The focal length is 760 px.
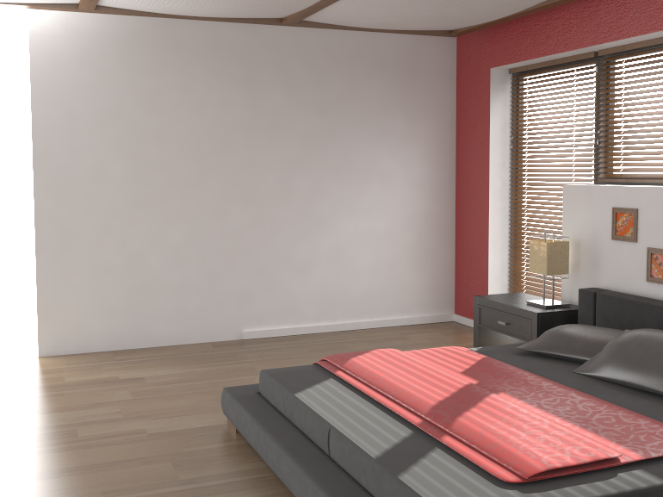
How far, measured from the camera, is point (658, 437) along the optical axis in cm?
278

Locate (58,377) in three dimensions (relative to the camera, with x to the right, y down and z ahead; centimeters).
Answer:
(-174, 82, 484)

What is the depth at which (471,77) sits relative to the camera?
6.26 metres

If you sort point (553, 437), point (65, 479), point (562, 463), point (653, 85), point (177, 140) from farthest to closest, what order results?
point (177, 140), point (653, 85), point (65, 479), point (553, 437), point (562, 463)

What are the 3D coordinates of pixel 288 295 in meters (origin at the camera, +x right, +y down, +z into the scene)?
(-0.35, 0.37, 6.06)

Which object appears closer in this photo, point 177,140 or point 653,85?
point 653,85

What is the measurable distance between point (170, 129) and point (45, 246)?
48.0 inches

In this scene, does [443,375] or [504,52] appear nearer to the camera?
[443,375]

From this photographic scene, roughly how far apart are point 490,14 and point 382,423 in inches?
126

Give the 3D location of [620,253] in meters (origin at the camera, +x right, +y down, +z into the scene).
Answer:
(1.75, 0.03, 4.69)

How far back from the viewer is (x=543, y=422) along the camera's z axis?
2895 mm

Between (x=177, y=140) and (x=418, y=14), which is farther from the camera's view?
(x=177, y=140)

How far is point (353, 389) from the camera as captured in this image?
350cm

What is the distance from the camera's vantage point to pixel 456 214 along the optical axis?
21.5 ft

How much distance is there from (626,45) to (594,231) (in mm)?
1211

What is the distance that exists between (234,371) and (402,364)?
1605 mm

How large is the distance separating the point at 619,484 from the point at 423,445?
67cm

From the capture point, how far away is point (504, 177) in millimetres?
6144

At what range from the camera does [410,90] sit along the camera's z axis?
631 centimetres

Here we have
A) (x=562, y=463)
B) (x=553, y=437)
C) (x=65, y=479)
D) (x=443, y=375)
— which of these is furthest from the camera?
(x=443, y=375)

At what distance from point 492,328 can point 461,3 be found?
213 cm

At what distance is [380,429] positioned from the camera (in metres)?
2.97

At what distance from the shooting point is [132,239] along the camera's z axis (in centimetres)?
555
